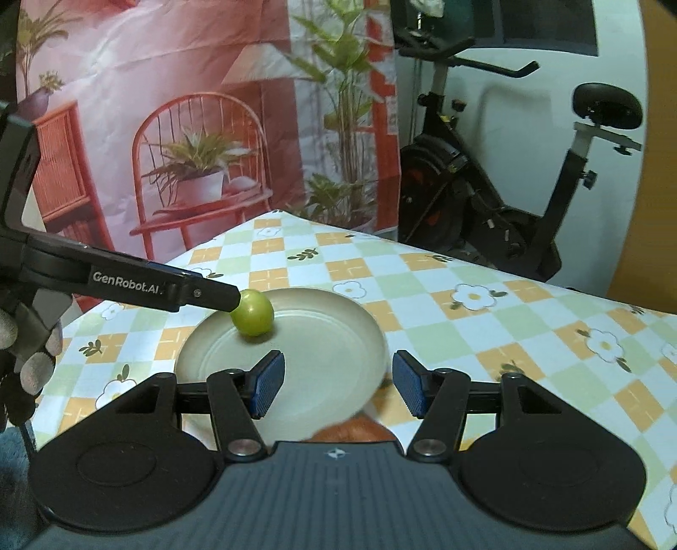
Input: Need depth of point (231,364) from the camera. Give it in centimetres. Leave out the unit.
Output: 28.6
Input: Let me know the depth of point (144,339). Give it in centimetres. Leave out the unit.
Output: 32.8
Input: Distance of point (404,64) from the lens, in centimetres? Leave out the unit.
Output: 123.6
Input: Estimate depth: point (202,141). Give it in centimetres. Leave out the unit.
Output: 78.0
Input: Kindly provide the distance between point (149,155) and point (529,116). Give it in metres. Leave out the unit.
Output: 1.281
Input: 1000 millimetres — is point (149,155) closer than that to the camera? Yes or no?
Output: yes
